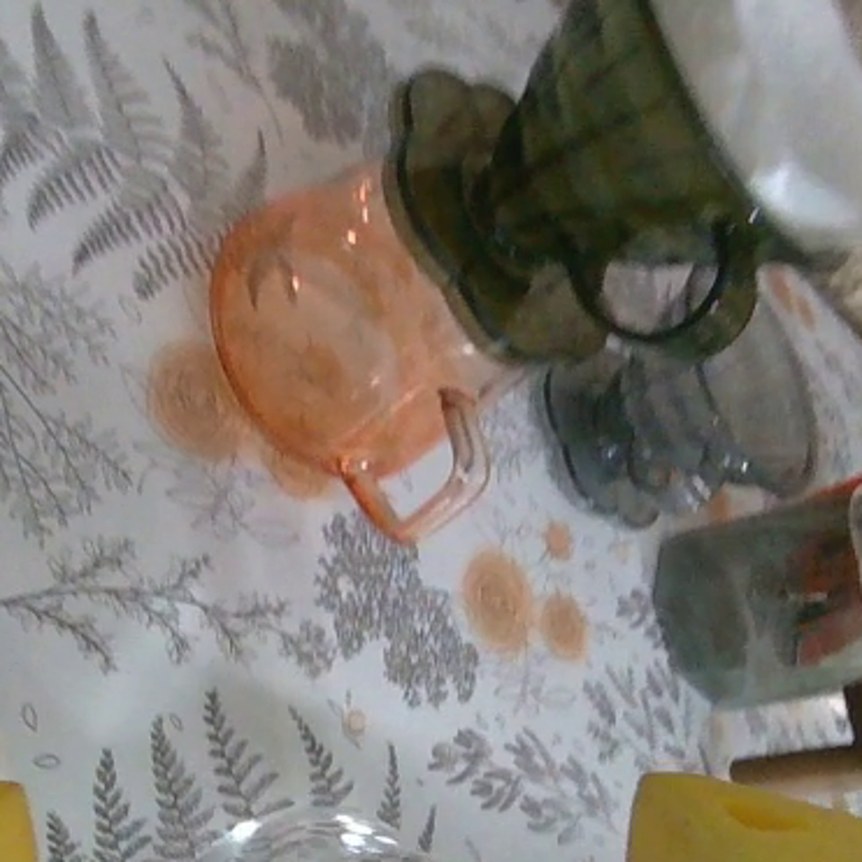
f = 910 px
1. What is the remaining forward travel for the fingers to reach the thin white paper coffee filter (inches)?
around 5.6 inches
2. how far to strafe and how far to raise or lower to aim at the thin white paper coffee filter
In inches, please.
3.5 inches to the right / 3.0 inches up
